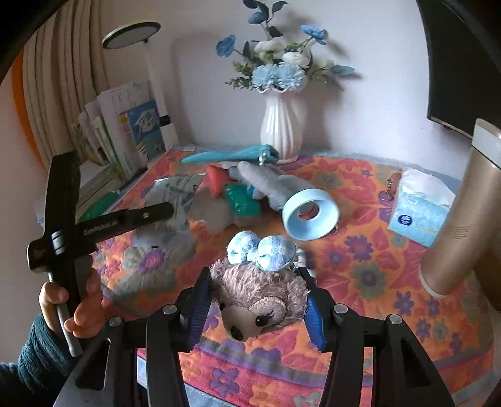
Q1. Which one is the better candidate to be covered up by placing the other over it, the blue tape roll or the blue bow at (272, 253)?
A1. The blue bow.

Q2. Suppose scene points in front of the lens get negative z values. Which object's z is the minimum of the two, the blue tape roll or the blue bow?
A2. The blue tape roll.

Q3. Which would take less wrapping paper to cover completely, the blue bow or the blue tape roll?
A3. The blue bow.

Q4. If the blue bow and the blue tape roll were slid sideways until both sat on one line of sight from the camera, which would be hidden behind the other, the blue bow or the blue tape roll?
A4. The blue tape roll.

